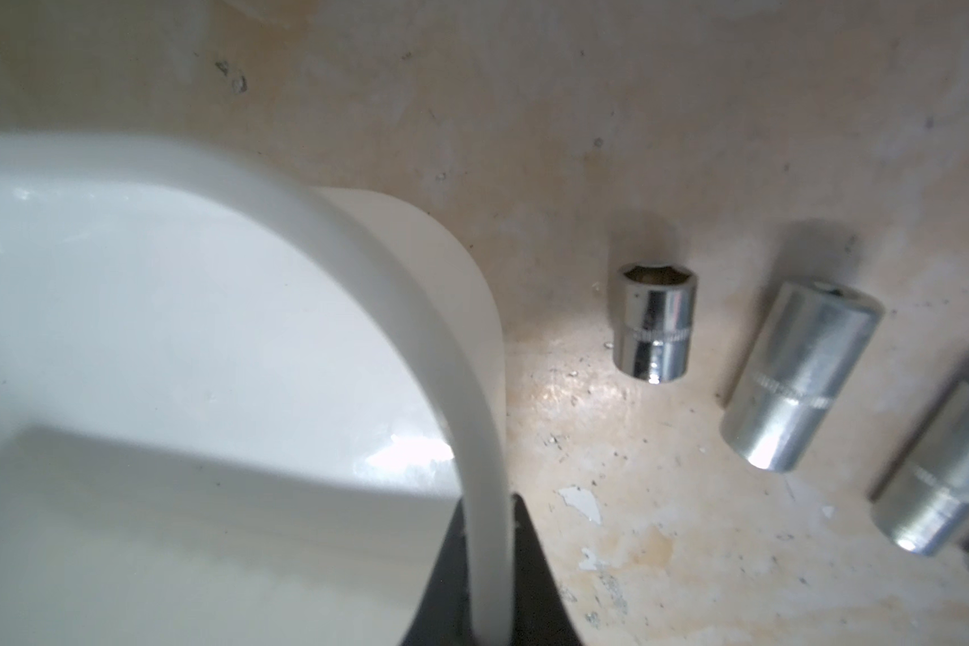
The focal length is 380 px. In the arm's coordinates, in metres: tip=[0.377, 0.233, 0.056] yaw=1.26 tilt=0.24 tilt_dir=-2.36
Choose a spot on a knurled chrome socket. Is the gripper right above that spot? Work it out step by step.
Knurled chrome socket: at (653, 297)
Going straight down, the gripper lands at: (504, 411)
Gap right in the picture ≈ 0.037 m
Gap up in the picture ≈ 0.049 m
Picture right, in the arm's axes = (cos(yaw), sin(yaw)) = (cos(1.26), sin(1.26)) = (0.306, 0.952)
Picture up, in the arm's axes = (-sin(yaw), cos(yaw)) = (-0.952, 0.306)
Move = gap right · picture right + gap up · picture up = 0.037 · (0.306, 0.952) + 0.049 · (-0.952, 0.306) = (-0.035, 0.050) m
Goal = tip + move = (0.377, 0.233) + (-0.035, 0.050) = (0.342, 0.283) m
Length of the move = √((-0.035)² + 0.050²) = 0.061 m
Lined up (within 0.02 m)? 0.061 ≥ 0.02, so no
